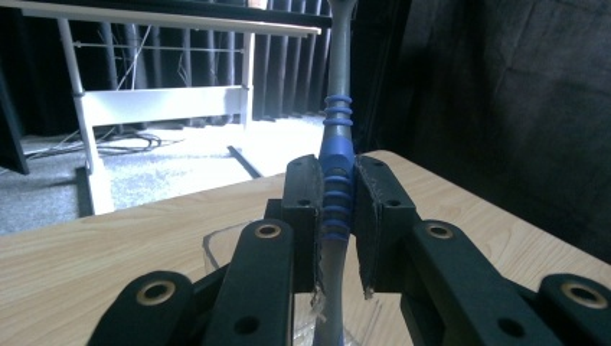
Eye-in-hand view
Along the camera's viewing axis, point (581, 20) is 93.6cm out.
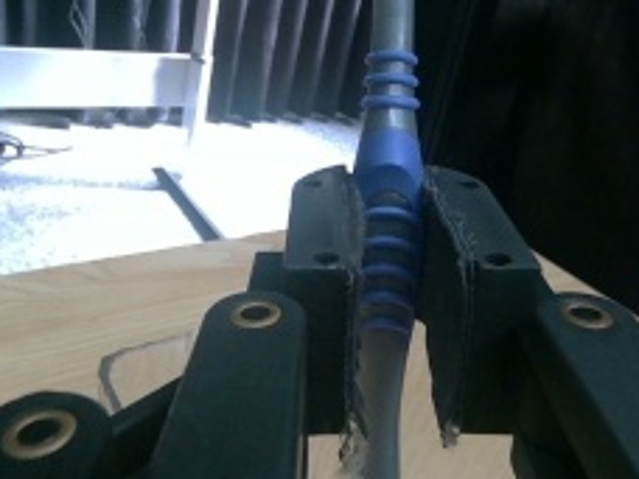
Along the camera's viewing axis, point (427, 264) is 9.5cm out.
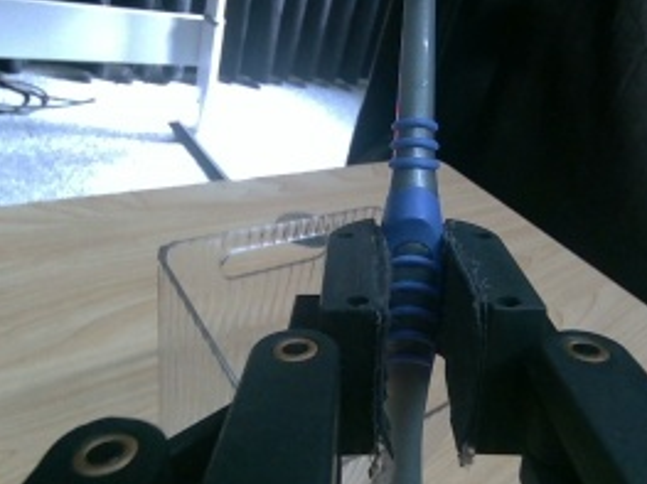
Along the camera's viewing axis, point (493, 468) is 28.3cm out.
